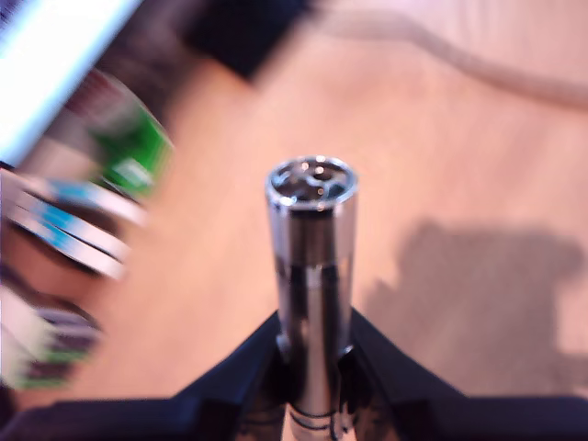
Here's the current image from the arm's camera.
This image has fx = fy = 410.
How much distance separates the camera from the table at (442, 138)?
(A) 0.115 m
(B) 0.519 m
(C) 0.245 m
(C) 0.245 m
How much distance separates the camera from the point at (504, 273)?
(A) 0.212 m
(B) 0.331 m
(A) 0.212 m
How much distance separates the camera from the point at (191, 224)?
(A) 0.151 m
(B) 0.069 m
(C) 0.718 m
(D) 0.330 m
(D) 0.330 m
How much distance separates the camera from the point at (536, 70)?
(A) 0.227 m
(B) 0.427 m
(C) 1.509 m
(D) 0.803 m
(A) 0.227 m
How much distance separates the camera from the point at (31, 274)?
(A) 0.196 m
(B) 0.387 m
(B) 0.387 m
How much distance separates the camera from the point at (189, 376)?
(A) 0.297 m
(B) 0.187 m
(A) 0.297 m
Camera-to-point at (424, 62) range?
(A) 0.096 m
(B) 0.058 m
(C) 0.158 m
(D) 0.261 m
(D) 0.261 m
